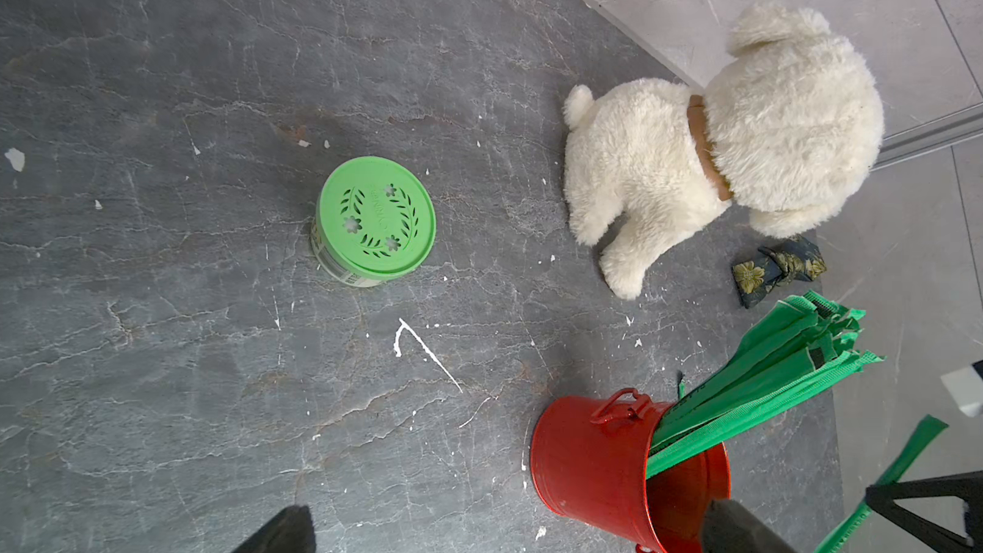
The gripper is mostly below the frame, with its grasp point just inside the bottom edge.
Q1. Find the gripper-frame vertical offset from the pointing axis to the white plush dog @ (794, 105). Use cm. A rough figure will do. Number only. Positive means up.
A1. 7

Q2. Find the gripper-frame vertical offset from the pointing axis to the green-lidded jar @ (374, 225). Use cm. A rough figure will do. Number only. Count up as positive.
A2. 2

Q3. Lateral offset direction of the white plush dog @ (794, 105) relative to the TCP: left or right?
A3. right

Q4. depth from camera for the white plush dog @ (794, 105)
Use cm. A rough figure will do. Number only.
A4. 27

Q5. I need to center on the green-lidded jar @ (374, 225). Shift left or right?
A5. left

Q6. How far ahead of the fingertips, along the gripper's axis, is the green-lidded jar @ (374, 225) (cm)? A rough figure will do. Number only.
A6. 17

